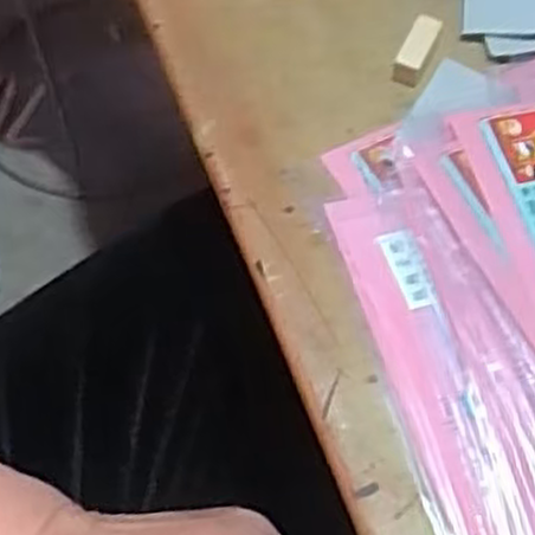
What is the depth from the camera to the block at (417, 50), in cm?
37.3
